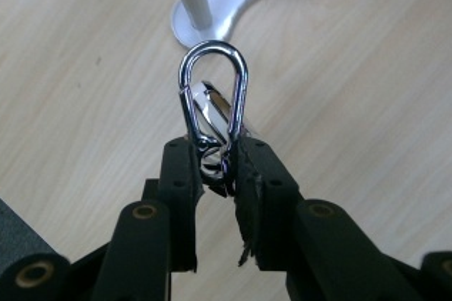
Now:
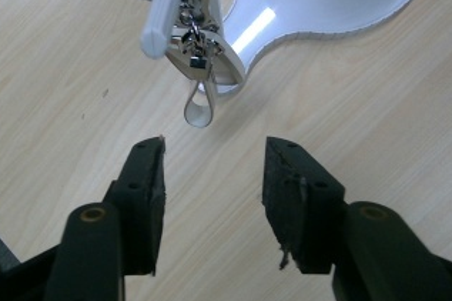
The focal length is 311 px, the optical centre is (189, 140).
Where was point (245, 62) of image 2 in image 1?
[227, 16]
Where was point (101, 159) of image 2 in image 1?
[100, 123]
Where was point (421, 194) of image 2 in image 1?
[405, 127]
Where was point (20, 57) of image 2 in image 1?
[14, 34]
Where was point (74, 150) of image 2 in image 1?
[74, 118]
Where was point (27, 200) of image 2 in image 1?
[34, 170]
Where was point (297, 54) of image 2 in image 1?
[278, 5]
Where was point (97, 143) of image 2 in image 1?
[95, 109]
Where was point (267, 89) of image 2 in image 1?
[252, 41]
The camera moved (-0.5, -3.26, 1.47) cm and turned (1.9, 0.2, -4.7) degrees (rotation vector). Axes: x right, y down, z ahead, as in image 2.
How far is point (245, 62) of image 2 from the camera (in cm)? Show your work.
Same point in image 1: (227, 16)
Lens distortion: small
With the camera's turn undone = (227, 16) rotated by (-1.9, -0.2, 4.7) degrees = (235, 31)
Parallax in y = 31 - 62 = -31 px
Pixels from centre = 31 - 140 = -109 px
Depth = (focal length · move down - pixels from centre · move ahead) / parallax = (311 · (-3.26) - (-109) · 1.47) / (-31) = (-1013.86 - (-160.23)) / (-31) = -853.63 / (-31) = 27.5 cm
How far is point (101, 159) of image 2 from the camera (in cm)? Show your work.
Same point in image 1: (100, 123)
Lens distortion: small
With the camera's turn undone = (100, 123) rotated by (-1.9, -0.2, 4.7) degrees = (100, 126)
Parallax in y = 126 - 159 = -33 px
Pixels from centre = 126 - 140 = -14 px
Depth = (focal length · move down - pixels from centre · move ahead) / parallax = (311 · (-3.26) - (-14) · 1.47) / (-33) = (-1013.86 - (-20.58)) / (-33) = -993.28 / (-33) = 30.1 cm
